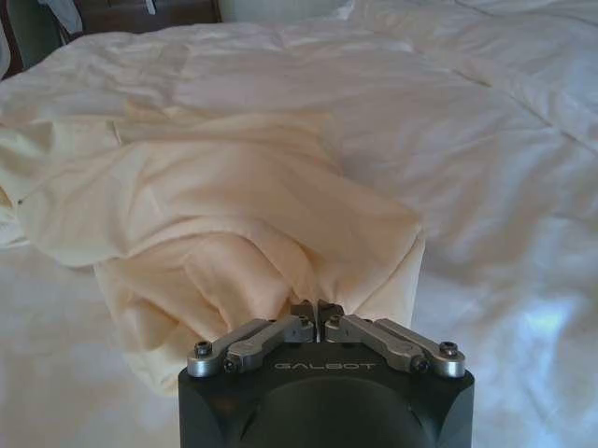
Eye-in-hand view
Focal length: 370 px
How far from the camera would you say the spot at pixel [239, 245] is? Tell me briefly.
245 mm, roughly.

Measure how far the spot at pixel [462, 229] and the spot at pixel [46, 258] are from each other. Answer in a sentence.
My estimate is 367 mm.

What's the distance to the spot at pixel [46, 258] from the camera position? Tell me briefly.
Roughly 328 mm from the viewpoint.

